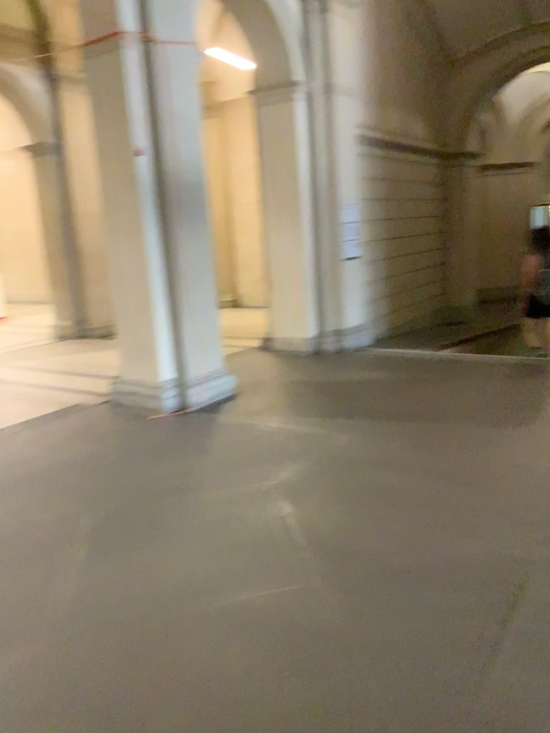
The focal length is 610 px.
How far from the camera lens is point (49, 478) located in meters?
4.22

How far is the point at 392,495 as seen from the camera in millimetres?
3568

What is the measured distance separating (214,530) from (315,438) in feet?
4.86

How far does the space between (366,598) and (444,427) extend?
231 centimetres

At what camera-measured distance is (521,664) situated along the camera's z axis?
2.15 metres

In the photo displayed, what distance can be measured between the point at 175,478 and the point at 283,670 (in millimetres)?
1990

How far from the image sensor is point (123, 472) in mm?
4203

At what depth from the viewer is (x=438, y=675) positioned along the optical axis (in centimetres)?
213

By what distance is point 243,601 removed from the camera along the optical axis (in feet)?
8.65

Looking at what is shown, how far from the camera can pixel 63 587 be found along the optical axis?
2.86 meters

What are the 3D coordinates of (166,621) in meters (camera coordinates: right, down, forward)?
(-0.45, 1.09, 2.54)

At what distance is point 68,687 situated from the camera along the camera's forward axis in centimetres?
220

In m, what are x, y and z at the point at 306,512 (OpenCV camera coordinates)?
(0.18, 0.87, 3.43)

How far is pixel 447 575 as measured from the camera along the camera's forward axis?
2.71 m

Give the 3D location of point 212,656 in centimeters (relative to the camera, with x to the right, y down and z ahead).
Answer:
(-23, 113, 231)

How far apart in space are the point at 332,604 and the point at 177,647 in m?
0.66
